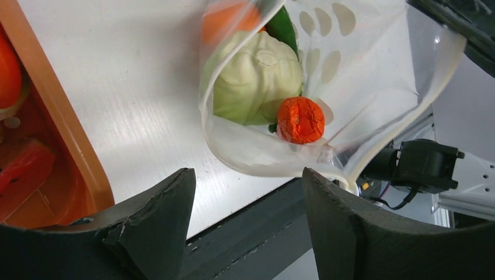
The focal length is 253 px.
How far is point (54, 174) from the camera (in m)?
0.22
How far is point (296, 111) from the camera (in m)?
0.20
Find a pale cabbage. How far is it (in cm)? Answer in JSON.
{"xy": [257, 79], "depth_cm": 20.5}
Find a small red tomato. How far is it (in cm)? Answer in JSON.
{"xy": [299, 119], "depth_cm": 19.5}
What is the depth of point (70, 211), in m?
0.23
